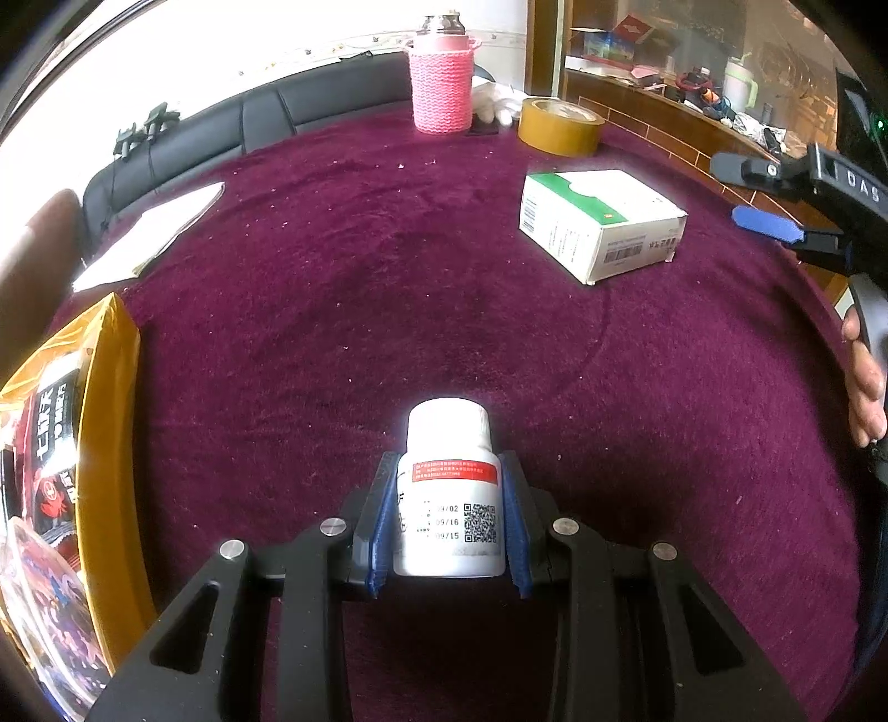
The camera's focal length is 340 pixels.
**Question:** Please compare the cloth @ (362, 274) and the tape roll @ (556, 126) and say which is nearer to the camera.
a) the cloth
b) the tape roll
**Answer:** a) the cloth

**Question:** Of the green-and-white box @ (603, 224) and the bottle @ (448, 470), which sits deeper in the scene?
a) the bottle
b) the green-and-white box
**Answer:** b) the green-and-white box

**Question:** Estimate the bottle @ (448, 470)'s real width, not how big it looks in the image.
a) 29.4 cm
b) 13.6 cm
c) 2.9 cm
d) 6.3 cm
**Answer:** c) 2.9 cm

